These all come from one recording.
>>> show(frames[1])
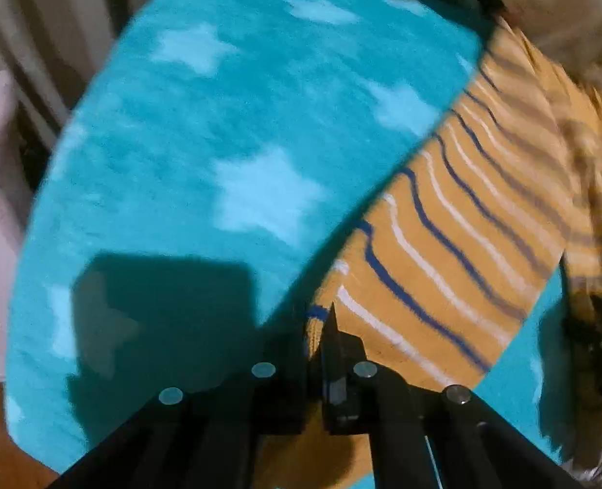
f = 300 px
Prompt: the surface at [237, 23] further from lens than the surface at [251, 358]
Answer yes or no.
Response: yes

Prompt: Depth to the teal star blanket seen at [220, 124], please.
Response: 147 millimetres

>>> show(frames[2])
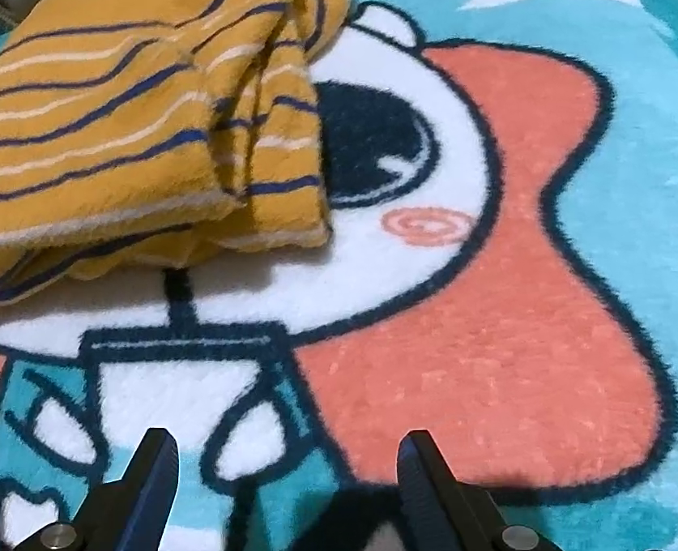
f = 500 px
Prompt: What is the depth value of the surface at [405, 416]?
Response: 178 millimetres

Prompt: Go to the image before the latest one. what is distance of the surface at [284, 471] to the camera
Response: 104 millimetres

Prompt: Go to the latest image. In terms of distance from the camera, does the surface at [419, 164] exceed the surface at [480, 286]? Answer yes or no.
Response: yes

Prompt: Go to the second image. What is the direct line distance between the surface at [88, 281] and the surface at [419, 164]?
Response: 168 millimetres

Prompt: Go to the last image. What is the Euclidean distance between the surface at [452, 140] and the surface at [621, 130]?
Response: 97 millimetres

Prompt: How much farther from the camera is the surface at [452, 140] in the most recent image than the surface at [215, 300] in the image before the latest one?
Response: 106 millimetres

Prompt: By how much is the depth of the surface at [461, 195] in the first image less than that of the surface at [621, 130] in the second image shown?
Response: 75 millimetres

